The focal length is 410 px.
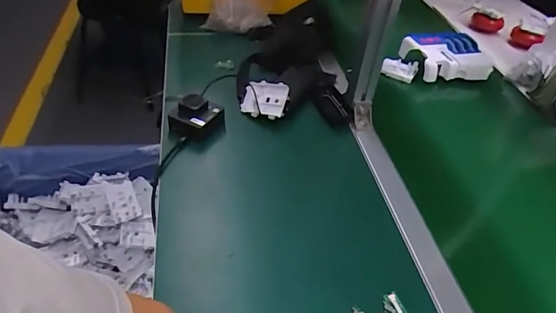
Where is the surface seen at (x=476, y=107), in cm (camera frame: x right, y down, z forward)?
(46.9, -11.6, 97.3)

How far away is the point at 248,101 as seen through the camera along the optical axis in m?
0.76

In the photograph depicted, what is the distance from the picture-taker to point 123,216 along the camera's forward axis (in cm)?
86.6

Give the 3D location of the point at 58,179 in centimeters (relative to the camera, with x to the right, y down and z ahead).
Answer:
(-46.9, 4.8, 87.9)

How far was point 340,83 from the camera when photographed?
2.831ft

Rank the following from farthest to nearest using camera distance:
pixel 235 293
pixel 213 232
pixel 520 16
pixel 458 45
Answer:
1. pixel 520 16
2. pixel 458 45
3. pixel 213 232
4. pixel 235 293

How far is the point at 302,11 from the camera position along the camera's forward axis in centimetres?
103.3

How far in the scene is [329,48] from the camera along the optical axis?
0.92m

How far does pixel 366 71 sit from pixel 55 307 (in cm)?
55.1

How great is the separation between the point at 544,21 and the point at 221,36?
0.78m

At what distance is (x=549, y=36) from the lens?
902mm

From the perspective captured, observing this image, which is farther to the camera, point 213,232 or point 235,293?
point 213,232

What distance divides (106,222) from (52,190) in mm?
146

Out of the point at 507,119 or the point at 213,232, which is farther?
the point at 507,119

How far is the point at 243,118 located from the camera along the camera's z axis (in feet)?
2.48

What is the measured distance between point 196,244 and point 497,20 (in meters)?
0.95

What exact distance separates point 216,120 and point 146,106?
1097 mm

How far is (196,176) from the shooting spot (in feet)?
2.21

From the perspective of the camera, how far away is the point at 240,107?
760mm

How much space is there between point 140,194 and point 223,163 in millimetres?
297

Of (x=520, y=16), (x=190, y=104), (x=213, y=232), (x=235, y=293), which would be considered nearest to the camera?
(x=235, y=293)

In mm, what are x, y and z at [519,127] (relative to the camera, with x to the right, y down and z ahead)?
(575, -69, 981)
